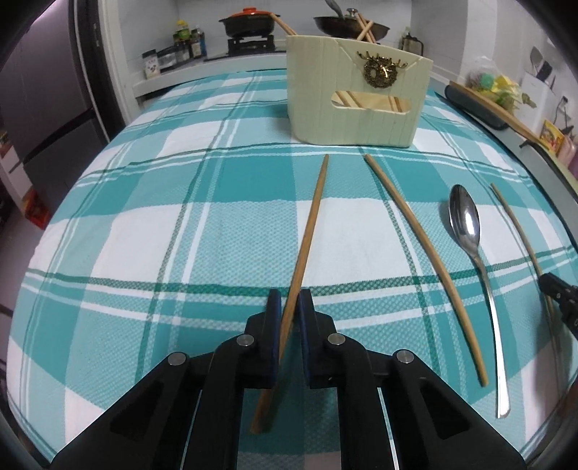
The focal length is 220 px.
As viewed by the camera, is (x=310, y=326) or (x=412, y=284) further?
(x=412, y=284)

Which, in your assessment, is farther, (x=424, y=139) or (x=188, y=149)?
(x=424, y=139)

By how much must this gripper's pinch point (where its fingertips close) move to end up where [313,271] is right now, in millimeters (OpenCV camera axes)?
(16, -15, 7)

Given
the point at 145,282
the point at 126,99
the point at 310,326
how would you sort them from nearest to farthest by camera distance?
the point at 310,326
the point at 145,282
the point at 126,99

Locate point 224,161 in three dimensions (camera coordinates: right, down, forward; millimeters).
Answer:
(-65, -81, 217)

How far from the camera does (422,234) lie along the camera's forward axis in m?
0.150

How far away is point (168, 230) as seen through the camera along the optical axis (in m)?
0.161

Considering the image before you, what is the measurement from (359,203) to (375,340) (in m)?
0.108

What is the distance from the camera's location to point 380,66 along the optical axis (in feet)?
0.505

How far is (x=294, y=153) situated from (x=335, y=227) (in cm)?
10.5

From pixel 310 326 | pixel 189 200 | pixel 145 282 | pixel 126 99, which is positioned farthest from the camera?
pixel 126 99

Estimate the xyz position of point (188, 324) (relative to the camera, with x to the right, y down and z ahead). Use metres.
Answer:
(-0.058, 0.050, 0.116)

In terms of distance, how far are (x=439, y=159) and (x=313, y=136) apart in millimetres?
168

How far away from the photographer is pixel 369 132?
0.722 ft

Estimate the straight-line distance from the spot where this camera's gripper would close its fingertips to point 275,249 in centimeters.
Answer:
3.4

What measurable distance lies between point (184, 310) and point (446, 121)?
528 mm

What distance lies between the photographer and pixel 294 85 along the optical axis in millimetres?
196

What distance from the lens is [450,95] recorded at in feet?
1.374

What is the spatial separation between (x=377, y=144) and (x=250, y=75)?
0.496 metres

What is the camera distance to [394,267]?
0.136 meters

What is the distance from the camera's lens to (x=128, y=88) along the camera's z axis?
473 mm

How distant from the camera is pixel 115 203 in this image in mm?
187

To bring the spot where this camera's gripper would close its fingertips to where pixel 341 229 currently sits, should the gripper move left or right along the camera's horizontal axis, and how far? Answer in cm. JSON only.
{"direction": "right", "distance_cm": 3.9}

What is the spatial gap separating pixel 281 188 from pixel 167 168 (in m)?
0.138

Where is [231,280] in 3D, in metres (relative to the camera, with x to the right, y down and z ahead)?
(-0.035, 0.026, 0.135)

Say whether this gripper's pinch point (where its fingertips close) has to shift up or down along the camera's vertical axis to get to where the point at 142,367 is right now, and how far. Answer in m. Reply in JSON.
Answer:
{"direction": "down", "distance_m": 0.042}

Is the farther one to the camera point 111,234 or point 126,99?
point 126,99
